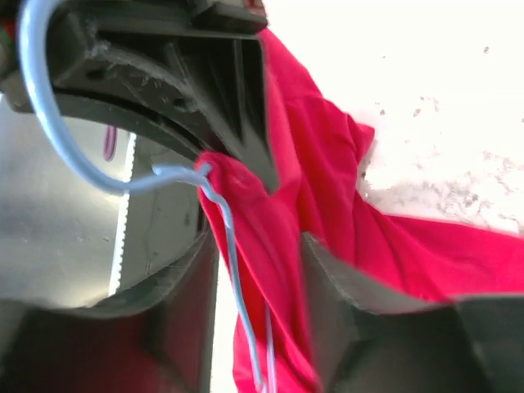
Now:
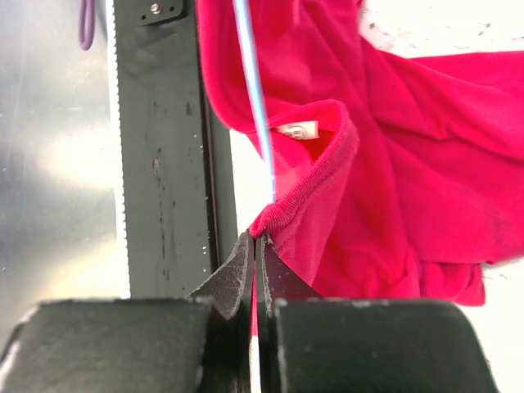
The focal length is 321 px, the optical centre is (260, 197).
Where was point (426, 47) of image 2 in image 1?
[411, 207]
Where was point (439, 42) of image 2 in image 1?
[423, 204]
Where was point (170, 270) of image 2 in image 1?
hidden
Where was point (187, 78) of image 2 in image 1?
[189, 191]
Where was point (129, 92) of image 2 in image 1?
[138, 193]
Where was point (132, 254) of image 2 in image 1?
hidden
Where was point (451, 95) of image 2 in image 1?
[425, 269]
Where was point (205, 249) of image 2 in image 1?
hidden
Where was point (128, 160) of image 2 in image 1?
[127, 257]
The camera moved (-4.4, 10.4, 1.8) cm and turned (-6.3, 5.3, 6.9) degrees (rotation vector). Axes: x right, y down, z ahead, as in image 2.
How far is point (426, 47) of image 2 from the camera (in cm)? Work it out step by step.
Match in image 1: (411, 207)
Lens distortion: small
With the camera's turn undone = (411, 207) rotated by (6.3, -5.3, -6.9) degrees = (375, 156)
Disparity in y = 156 - 47 = 109 px
Pixels from centre = 156 - 197 = -41 px
Depth = (focal length × move down - pixels from centre × move ahead) / disparity = (321 × 10.4 - (-41) × 1.8) / 109 = (3338.4 - (-73.8)) / 109 = 3412.2 / 109 = 31.3 cm
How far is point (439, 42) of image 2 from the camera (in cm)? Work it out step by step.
Match in image 1: (423, 204)
Lens distortion: small
With the camera's turn undone = (423, 204) rotated by (6.3, -5.3, -6.9) degrees = (386, 152)
Disparity in y = 152 - 42 = 110 px
Pixels from centre = 152 - 197 = -45 px
Depth = (focal length × move down - pixels from centre × move ahead) / disparity = (321 × 10.4 - (-45) × 1.8) / 110 = (3338.4 - (-81)) / 110 = 3419.4 / 110 = 31.1 cm
